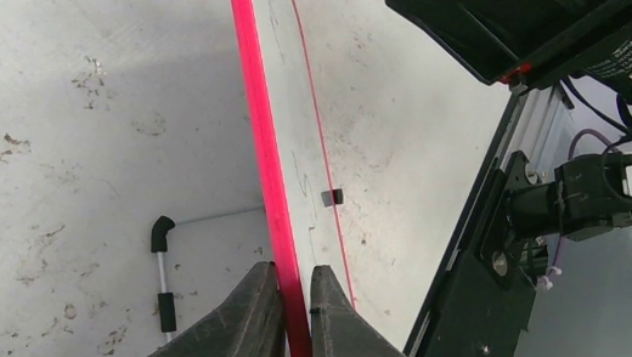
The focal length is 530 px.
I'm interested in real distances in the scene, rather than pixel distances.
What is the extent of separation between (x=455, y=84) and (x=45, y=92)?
477 millimetres

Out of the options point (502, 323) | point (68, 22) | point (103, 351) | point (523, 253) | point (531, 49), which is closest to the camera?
point (531, 49)

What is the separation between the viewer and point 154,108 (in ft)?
1.263

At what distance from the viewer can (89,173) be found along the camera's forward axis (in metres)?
0.342

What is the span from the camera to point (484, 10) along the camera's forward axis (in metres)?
0.282

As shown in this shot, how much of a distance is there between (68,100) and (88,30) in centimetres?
5.5

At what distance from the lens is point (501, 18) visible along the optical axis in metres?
0.284

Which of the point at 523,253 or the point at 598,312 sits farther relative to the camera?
the point at 598,312

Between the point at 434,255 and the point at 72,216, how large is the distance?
36.3 cm

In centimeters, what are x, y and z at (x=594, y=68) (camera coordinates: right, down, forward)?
(15.6, -6.1, 29.8)

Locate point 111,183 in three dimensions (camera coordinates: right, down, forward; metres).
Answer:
(-0.136, 0.004, 0.350)

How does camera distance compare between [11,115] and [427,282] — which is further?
[427,282]

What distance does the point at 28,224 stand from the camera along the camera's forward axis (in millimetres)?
311

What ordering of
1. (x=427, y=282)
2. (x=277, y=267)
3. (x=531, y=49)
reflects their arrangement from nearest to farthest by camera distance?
(x=277, y=267) < (x=531, y=49) < (x=427, y=282)

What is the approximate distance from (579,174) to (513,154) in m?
0.138

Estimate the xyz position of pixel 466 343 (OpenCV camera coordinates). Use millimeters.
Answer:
(160, 175, 547)

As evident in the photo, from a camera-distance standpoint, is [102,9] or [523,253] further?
[523,253]

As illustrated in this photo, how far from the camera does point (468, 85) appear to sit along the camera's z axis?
0.681 metres

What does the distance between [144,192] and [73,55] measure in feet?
0.335

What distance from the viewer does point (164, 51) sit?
1.321 feet

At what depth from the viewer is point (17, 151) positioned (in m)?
0.318

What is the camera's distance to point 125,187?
1.168 ft

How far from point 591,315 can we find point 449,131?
1.243ft
